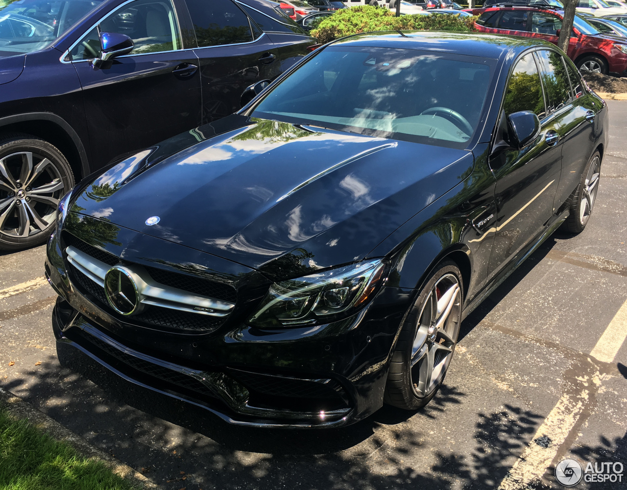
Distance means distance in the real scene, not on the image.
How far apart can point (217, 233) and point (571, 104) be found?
3.63 meters

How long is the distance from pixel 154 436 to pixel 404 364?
1.22m

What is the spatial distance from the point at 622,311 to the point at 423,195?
2.35 meters

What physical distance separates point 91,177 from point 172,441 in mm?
1520

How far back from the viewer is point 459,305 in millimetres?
3248

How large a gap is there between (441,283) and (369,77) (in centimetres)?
169

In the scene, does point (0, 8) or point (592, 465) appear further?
point (0, 8)

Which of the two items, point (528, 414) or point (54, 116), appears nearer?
point (528, 414)

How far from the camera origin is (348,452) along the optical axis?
9.11 feet

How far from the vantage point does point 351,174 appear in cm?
305

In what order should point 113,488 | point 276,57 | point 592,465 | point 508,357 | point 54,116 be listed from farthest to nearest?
1. point 276,57
2. point 54,116
3. point 508,357
4. point 592,465
5. point 113,488

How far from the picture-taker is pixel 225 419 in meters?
2.48

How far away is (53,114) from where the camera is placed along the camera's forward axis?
4.41 metres

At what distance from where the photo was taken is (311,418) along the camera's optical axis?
2482 mm

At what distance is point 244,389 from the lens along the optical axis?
248 cm

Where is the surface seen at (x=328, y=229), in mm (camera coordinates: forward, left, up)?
(2609, -66, 69)

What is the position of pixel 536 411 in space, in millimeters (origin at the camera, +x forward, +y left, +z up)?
(3160, -1189, -888)

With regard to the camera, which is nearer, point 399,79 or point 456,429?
point 456,429

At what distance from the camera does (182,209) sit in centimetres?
277

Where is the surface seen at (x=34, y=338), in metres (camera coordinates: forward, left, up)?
(3.52, 1.66, -0.55)

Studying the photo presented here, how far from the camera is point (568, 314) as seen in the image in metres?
4.26

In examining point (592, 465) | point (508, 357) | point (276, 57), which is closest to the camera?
point (592, 465)

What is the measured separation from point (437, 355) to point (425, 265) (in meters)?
0.70
